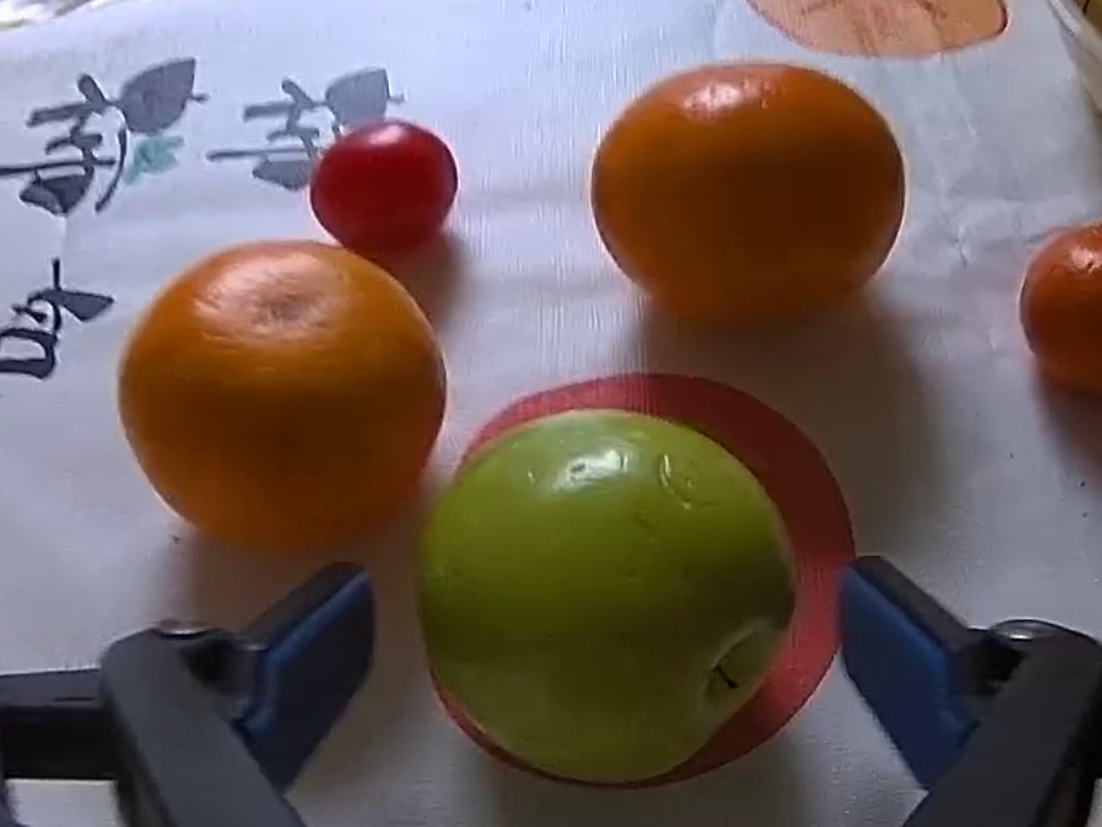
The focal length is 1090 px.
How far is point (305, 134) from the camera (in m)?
0.278
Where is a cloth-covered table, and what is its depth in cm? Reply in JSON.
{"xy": [986, 479], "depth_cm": 19.4}
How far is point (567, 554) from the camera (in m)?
0.127
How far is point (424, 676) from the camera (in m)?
0.175
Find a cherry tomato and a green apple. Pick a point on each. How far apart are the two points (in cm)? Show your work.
Cherry tomato: pixel (383, 186), depth ≈ 23.2 cm
Green apple: pixel (606, 598), depth ≈ 12.5 cm
Difference across the image ≈ 8.0 cm
Depth difference = 23.2 − 12.5 = 10.7 cm
Distance = √(difference across the image² + depth difference²) = √(8.0² + 10.7²) = 13.4 cm
